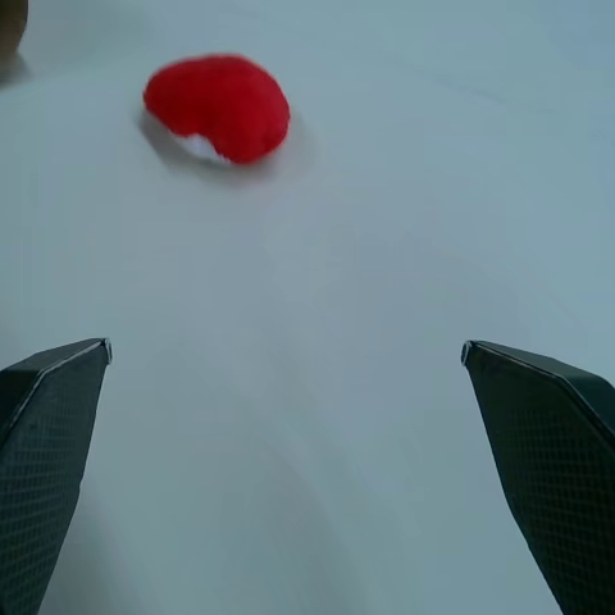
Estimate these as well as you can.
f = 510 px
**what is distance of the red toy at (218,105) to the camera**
~21.3 cm

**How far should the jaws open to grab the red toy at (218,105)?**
~5.9 cm

